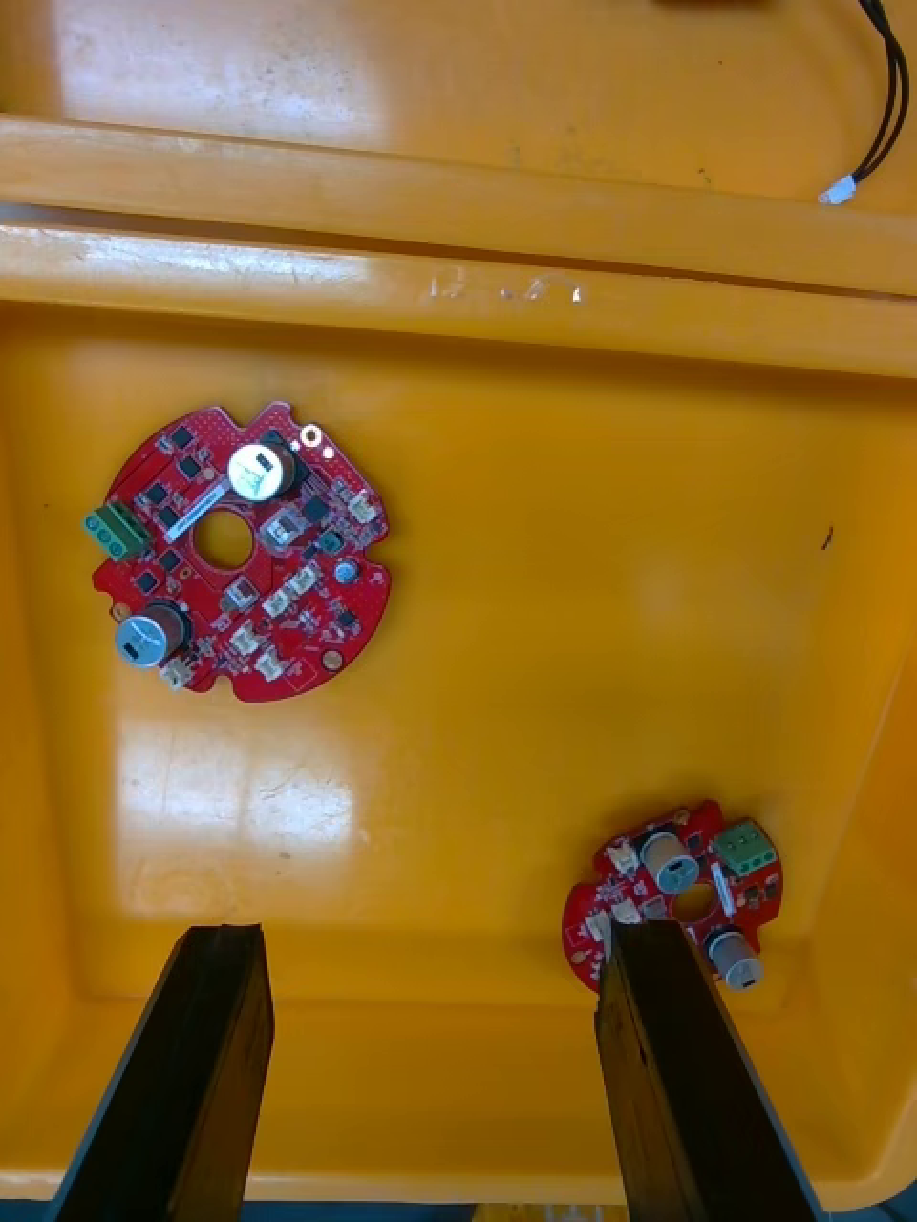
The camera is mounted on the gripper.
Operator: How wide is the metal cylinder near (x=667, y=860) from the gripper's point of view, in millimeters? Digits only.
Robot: 20
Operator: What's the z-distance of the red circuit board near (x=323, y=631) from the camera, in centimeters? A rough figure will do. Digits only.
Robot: 23
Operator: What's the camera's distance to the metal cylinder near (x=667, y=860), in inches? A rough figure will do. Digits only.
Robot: 10
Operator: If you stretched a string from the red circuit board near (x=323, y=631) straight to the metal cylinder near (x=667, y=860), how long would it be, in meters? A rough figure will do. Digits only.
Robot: 0.14
